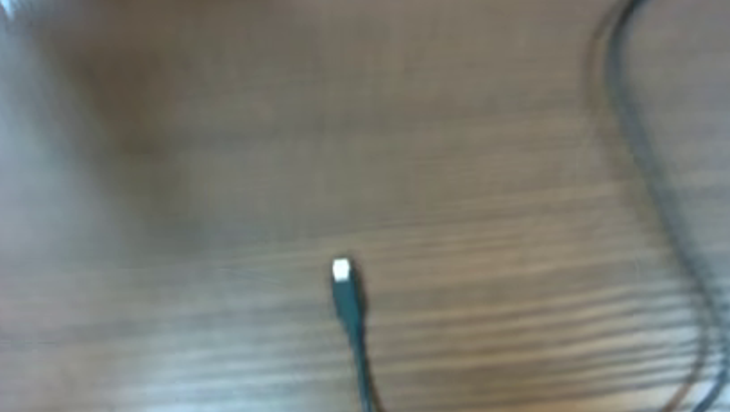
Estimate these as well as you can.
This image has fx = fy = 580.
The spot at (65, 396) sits 308 millimetres from the camera.
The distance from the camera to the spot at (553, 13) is 247 millimetres.
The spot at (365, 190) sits 270 millimetres from the camera.
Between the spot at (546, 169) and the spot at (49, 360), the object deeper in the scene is the spot at (49, 360).
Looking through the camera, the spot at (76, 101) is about 276 millimetres away.
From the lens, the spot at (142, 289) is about 292 millimetres away.
